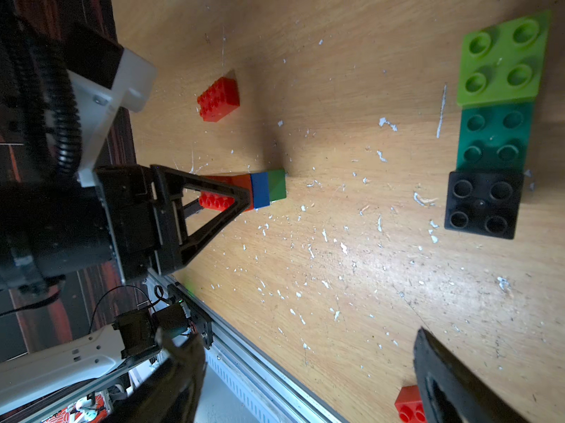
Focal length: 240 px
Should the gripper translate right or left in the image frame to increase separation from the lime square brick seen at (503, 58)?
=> left
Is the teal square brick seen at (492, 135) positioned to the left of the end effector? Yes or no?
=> no
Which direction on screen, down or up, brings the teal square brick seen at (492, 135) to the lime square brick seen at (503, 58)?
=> up
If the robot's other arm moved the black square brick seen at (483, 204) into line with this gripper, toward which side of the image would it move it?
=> left
